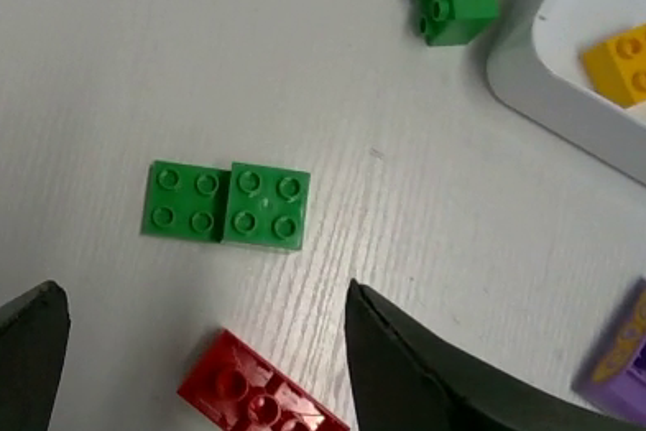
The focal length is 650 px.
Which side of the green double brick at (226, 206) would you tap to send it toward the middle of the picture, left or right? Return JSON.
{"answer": "left"}
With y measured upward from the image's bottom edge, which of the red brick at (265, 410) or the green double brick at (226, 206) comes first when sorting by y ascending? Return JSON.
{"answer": "the red brick"}
